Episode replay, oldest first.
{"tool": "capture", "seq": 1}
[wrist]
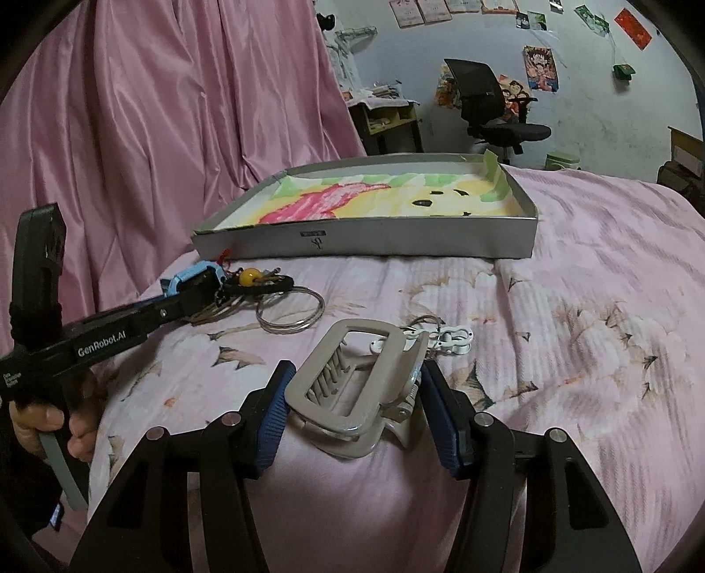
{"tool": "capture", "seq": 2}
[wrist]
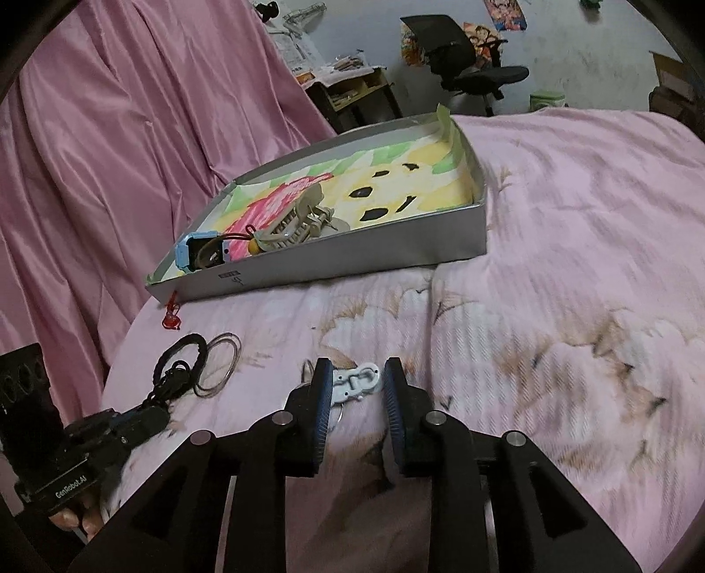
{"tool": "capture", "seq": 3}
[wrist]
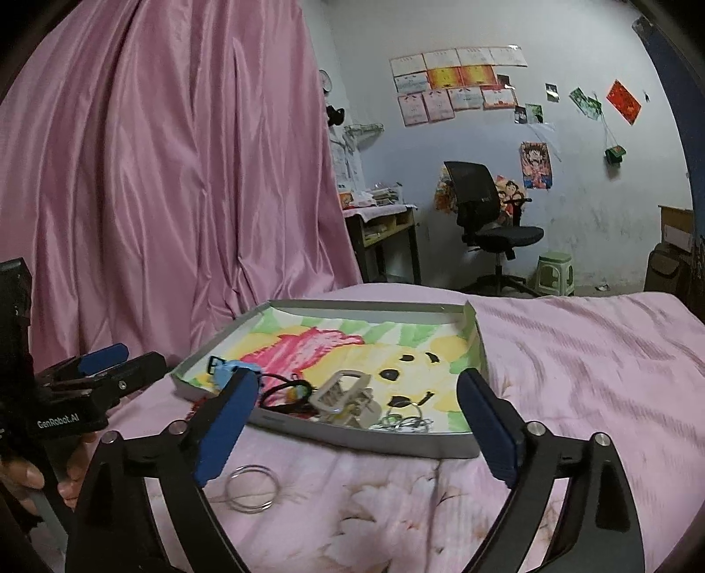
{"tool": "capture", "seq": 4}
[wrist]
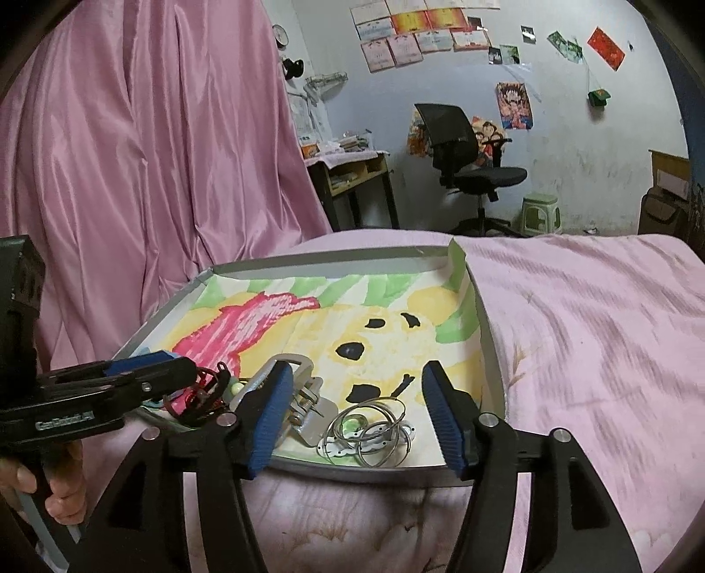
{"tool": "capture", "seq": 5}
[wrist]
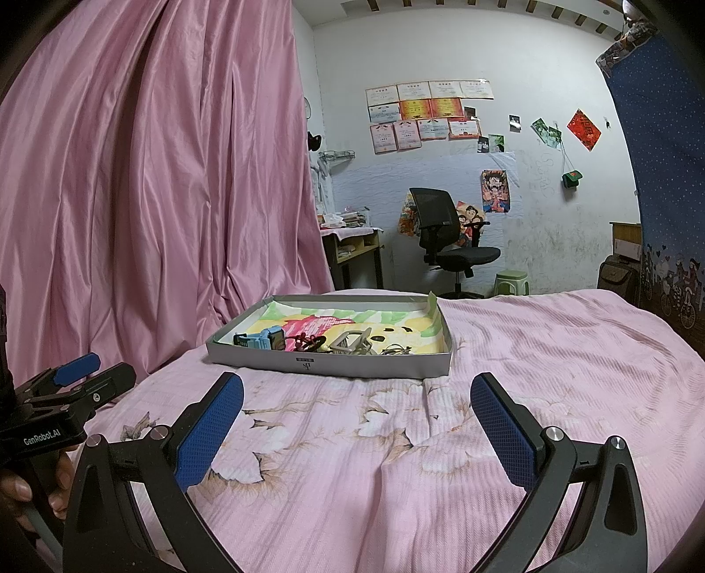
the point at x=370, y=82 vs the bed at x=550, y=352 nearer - the bed at x=550, y=352
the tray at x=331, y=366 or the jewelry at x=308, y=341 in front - the tray
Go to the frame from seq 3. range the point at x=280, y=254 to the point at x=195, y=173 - 17.7 inches
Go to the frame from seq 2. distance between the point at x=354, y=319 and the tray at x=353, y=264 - 1.4 inches
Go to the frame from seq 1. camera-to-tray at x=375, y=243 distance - 8.1 inches
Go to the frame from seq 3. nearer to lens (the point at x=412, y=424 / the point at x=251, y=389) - the point at x=251, y=389
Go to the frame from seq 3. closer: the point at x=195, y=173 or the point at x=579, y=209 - the point at x=195, y=173
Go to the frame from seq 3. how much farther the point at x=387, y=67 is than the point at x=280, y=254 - 26.7 inches
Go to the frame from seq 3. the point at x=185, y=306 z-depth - 19.7 inches
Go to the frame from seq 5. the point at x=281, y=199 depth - 46.7 inches
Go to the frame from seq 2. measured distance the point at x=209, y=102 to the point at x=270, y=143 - 11.9 inches
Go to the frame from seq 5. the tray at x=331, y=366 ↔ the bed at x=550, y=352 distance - 12.3 inches
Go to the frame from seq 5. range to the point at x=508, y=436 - 2.7 inches
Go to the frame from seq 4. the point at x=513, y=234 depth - 57.9 inches
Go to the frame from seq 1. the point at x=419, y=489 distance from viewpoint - 3.2 inches
